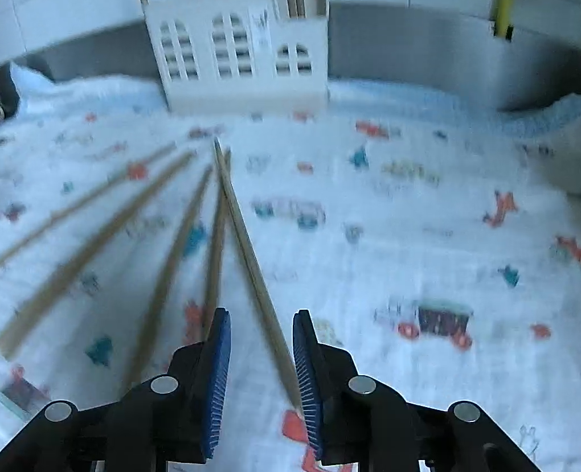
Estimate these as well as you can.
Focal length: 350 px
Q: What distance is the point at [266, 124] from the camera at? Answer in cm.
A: 35.0 cm.
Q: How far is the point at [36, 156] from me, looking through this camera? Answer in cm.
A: 35.0 cm.
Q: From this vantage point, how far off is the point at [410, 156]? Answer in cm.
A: 29.6 cm.
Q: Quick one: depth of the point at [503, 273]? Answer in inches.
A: 7.8 in.
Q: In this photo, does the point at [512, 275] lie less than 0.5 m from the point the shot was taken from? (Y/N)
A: Y.
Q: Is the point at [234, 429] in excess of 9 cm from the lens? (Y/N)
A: Y.
